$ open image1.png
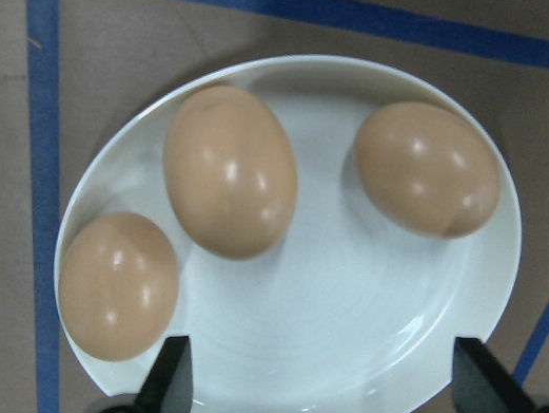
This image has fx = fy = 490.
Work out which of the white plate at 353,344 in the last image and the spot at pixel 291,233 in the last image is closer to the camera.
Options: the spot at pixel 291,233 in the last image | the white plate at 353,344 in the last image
the spot at pixel 291,233 in the last image
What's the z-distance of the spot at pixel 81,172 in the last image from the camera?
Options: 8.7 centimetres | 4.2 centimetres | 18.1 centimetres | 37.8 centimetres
18.1 centimetres
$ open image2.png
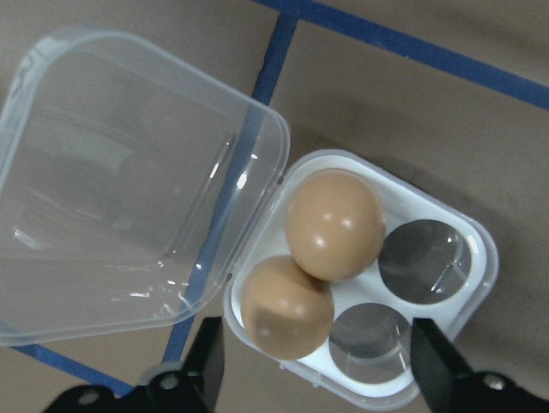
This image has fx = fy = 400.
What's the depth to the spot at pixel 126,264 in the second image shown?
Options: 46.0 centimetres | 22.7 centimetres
22.7 centimetres
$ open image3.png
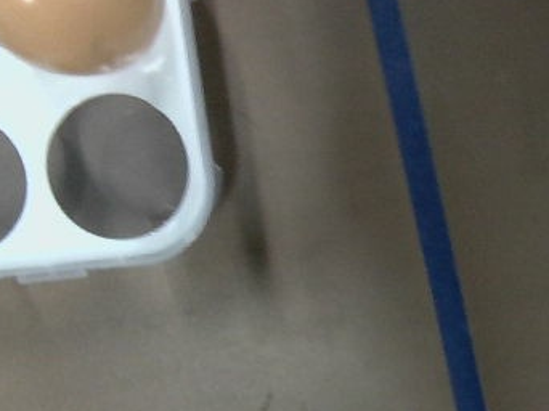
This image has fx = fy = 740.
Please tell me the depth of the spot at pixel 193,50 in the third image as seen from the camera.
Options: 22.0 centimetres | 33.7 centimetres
22.0 centimetres
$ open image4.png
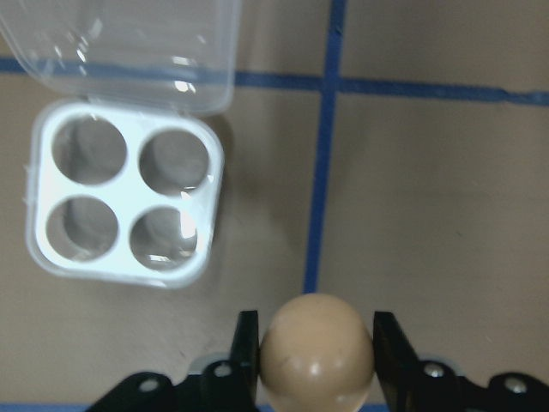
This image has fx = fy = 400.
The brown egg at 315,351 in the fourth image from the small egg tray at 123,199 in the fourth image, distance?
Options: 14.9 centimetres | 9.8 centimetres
14.9 centimetres
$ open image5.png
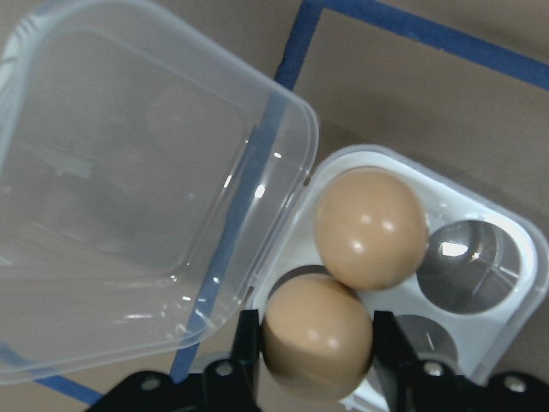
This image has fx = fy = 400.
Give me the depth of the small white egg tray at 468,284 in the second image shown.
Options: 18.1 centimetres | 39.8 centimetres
18.1 centimetres
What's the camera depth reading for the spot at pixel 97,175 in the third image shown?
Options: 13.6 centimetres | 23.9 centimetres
23.9 centimetres
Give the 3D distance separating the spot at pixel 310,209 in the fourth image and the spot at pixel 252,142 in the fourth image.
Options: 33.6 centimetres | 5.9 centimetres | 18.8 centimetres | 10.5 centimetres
5.9 centimetres
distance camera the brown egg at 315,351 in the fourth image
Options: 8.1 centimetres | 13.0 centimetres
13.0 centimetres
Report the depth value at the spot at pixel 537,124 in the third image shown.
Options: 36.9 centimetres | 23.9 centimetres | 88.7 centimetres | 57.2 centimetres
23.9 centimetres
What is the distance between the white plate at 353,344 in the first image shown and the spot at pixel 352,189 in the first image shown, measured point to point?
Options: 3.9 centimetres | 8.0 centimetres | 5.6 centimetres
8.0 centimetres
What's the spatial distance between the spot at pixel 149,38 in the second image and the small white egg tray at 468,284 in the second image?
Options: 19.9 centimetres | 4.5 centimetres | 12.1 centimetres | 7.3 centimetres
19.9 centimetres
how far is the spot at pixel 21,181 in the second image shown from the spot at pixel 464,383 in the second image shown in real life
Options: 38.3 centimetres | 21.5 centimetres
21.5 centimetres
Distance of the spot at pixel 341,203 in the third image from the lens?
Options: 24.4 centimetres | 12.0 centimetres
24.4 centimetres
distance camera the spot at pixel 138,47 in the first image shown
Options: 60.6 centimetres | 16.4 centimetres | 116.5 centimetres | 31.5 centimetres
16.4 centimetres
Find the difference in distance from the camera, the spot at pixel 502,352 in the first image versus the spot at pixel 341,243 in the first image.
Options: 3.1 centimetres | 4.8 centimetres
4.8 centimetres
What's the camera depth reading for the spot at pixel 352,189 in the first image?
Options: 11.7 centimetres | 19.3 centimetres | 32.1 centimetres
19.3 centimetres
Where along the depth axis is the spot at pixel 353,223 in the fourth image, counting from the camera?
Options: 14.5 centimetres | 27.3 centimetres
27.3 centimetres
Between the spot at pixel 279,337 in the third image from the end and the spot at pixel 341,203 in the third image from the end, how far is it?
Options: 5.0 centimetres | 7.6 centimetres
5.0 centimetres
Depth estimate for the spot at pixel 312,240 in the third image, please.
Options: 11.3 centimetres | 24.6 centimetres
24.6 centimetres
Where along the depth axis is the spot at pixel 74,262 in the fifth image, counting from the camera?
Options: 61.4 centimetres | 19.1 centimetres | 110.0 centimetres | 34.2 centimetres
19.1 centimetres
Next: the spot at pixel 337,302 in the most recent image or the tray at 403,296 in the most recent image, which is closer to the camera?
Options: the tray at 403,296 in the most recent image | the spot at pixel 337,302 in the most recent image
the spot at pixel 337,302 in the most recent image
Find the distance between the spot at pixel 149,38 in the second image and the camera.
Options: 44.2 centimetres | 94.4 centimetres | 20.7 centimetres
20.7 centimetres
